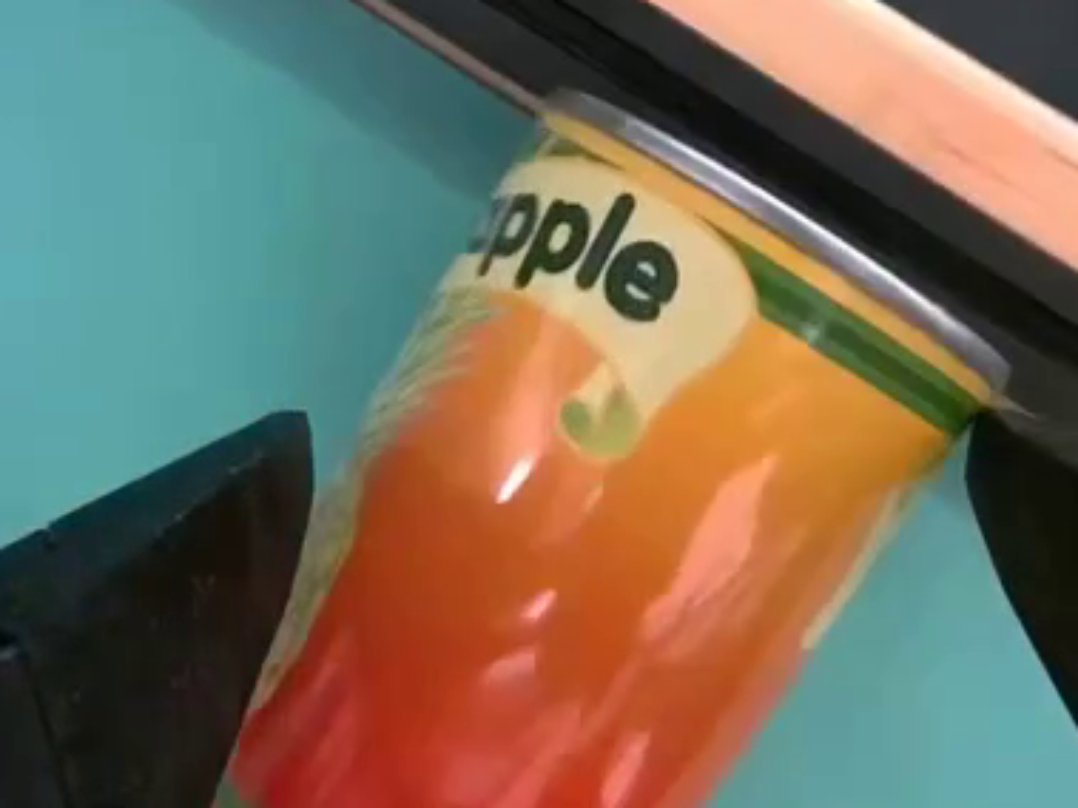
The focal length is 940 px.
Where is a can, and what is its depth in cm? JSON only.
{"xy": [672, 405], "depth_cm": 9.3}
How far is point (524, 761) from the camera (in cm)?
9.4
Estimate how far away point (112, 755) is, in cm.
6.9
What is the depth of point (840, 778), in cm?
16.0
